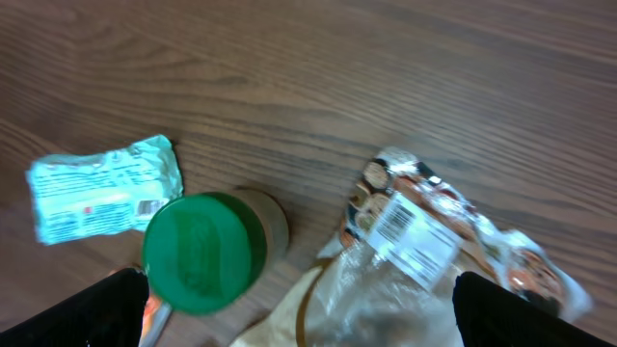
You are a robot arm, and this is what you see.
To push the teal packet at pixel (101, 192) toward the green lid, should I put my hand on the left or right side of the teal packet at pixel (101, 192), as seen from the camera?
=> left
The teal packet at pixel (101, 192) is not as close as the green lid to which side edge of the photo, right or left?
=> right
If both were the same real size, which would look smaller in the photo: the teal packet at pixel (101, 192) or the green lid?
=> the teal packet
Towing the teal packet at pixel (101, 192) and the green lid away from the lens together, is the teal packet at pixel (101, 192) the trailing one?
=> no
